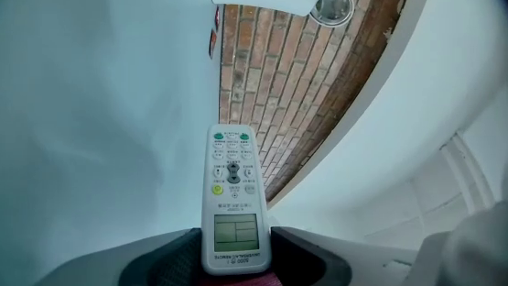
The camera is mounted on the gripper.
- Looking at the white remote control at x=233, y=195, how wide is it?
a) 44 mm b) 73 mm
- a
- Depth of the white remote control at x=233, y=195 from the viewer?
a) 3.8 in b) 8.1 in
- a
